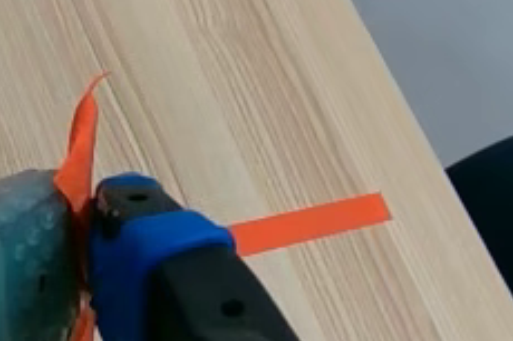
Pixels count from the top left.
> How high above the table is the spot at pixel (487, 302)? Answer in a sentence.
Its height is 0.0 centimeters.
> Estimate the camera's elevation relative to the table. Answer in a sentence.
The camera is at 40.0 centimeters.
